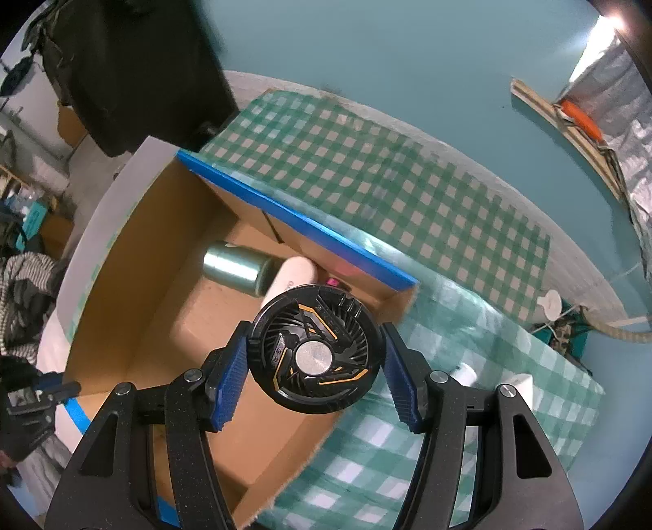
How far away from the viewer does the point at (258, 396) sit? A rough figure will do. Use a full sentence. In this image, the depth of the point at (258, 396) is roughly 24 centimetres.
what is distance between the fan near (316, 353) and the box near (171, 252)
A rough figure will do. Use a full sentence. A string stretched from the fan near (316, 353) to the box near (171, 252) would measure 22 centimetres.
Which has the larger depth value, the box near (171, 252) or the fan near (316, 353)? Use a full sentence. Of the box near (171, 252) and the fan near (316, 353), the camera is farther from the box.
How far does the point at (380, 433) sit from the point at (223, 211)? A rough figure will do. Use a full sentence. The point at (380, 433) lies at a distance from the point at (223, 211) of about 31 centimetres.
